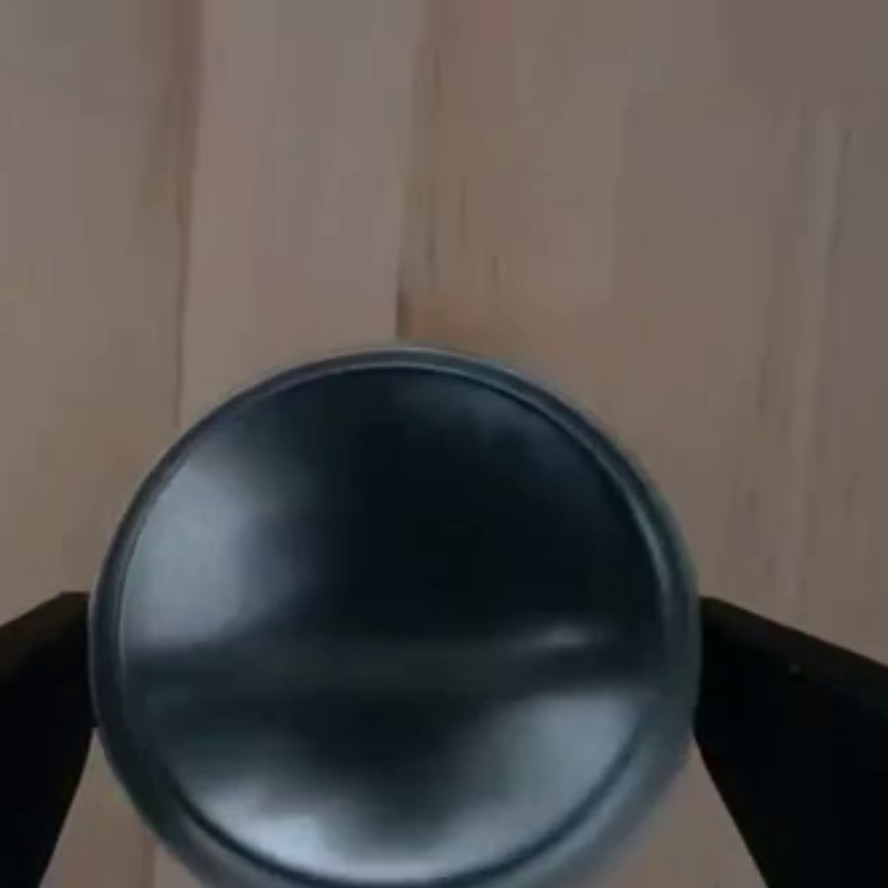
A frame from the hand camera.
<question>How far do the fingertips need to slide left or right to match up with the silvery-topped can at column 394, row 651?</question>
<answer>left 0.1 inches</answer>
